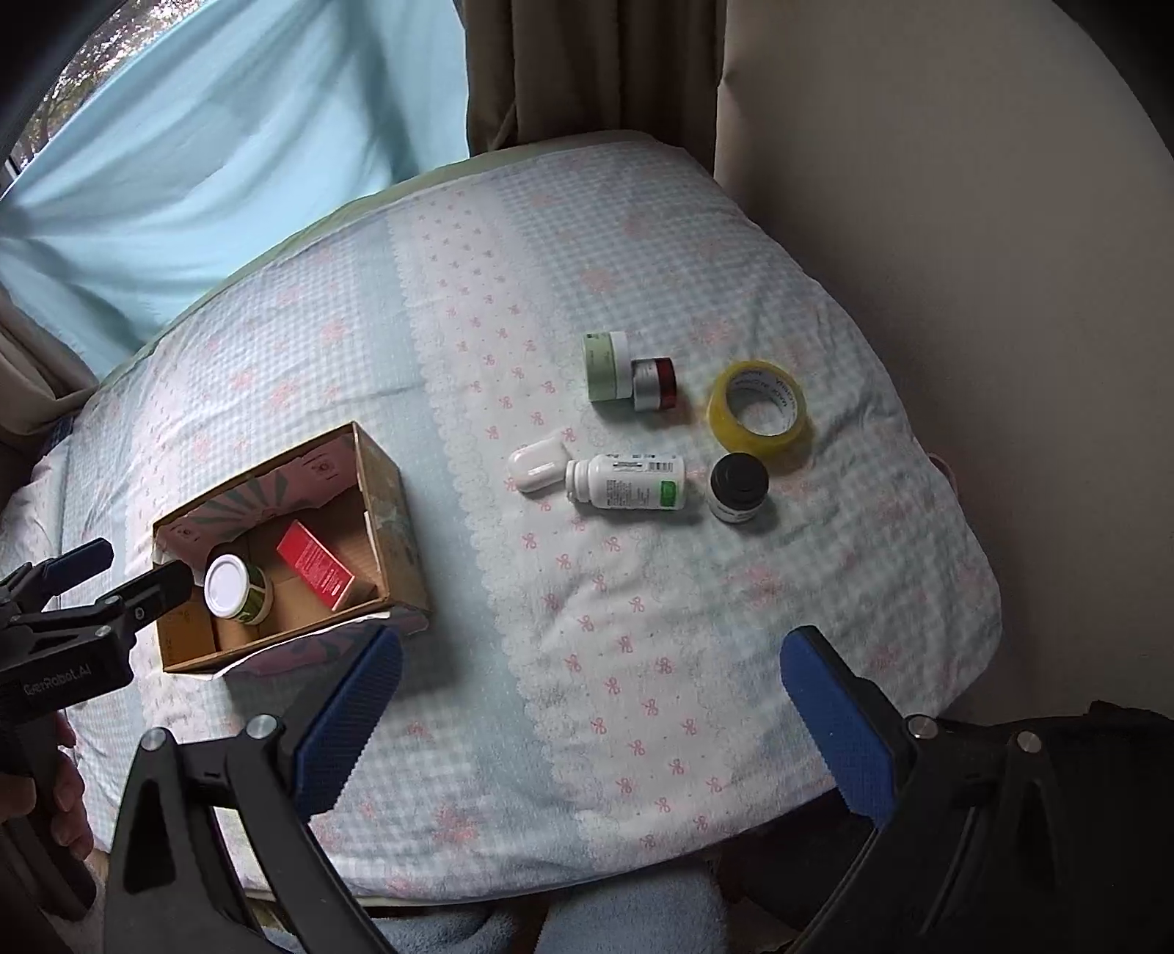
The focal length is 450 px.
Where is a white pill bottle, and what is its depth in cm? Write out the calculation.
Pixel: (609, 481)
Opposite edges: (565, 481), (684, 481)
Apparent span = 684 - 565 = 119 px
Actual span ≈ 10.5 cm
Distance from the camera = focal length * actual span / apparent span = 450 * 10.5 / 119 = 39.7 cm
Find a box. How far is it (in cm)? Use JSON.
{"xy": [336, 481], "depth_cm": 41.3}
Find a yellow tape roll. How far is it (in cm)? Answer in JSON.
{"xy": [772, 382], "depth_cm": 42.8}
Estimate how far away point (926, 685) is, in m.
0.336
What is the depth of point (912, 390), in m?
0.554
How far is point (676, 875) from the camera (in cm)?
31.0
